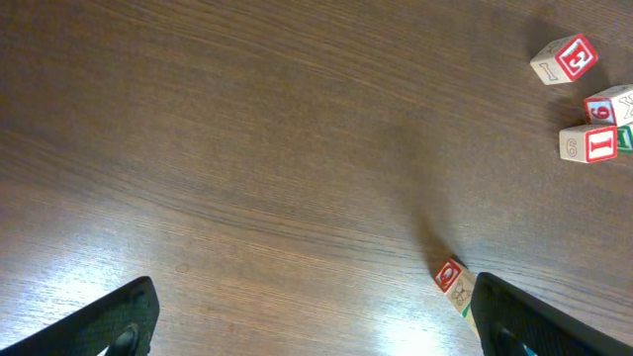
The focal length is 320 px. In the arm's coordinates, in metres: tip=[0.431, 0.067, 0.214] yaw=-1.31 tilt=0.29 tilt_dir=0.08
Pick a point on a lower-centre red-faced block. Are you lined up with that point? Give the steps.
Lower-centre red-faced block: pixel (587, 141)
Going straight down, the gripper lands at: (304, 174)
Error right in the picture ≈ 0.259 m
Error up in the picture ≈ 0.037 m
Picture right, in the arm's axes = (cos(yaw), sin(yaw)) = (cos(-1.31), sin(-1.31)) = (0.258, -0.966)
Picture up, in the arm's axes = (-sin(yaw), cos(yaw)) = (0.966, 0.258)
Move = error right * picture right + error up * picture up = 0.259 * (0.258, -0.966) + 0.037 * (0.966, 0.258) = (0.103, -0.241) m
Goal = tip + move = (0.431, 0.067) + (0.103, -0.241) = (0.534, -0.174) m
Distance to move = sqrt(0.103^2 + (-0.241)^2) = 0.262 m
Lined up (within 0.02 m)? 0.262 >= 0.02, so no
